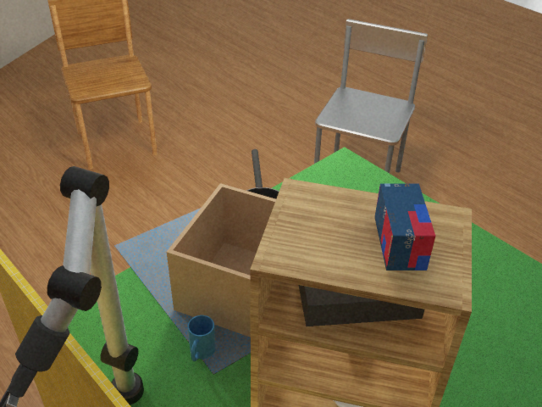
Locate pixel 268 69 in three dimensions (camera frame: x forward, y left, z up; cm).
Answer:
(458.5, 2.2, 97.7)

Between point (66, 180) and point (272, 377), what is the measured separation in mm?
524

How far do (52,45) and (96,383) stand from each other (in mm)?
4188

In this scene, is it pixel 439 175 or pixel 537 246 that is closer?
pixel 537 246

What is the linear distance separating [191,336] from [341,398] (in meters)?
0.499

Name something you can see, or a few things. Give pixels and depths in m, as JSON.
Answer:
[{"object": "mug", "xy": [201, 342], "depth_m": 1.547}]

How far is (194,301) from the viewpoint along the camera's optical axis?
1.646 metres

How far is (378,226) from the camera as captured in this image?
1.065m

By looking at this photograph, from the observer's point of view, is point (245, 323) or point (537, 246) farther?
point (537, 246)

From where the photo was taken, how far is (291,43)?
193.07 inches

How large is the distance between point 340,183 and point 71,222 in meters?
1.234

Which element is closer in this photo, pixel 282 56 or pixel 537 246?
pixel 537 246

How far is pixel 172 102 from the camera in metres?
4.213

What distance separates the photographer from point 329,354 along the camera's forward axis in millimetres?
1238

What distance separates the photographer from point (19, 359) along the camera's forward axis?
3.287 feet

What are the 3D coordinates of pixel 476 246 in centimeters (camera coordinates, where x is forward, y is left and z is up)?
(192.3, -62.7, -13.1)

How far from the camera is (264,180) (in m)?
3.588

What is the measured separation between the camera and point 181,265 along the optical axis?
1.576m
